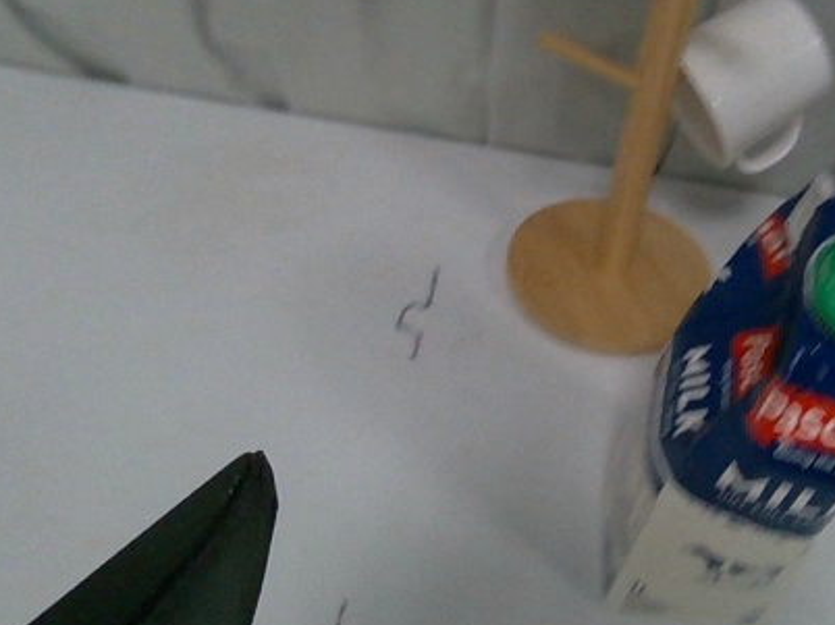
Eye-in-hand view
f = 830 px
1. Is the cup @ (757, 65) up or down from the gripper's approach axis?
Down
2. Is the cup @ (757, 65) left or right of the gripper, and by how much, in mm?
Right: 105 millimetres
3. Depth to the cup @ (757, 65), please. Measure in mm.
402 millimetres
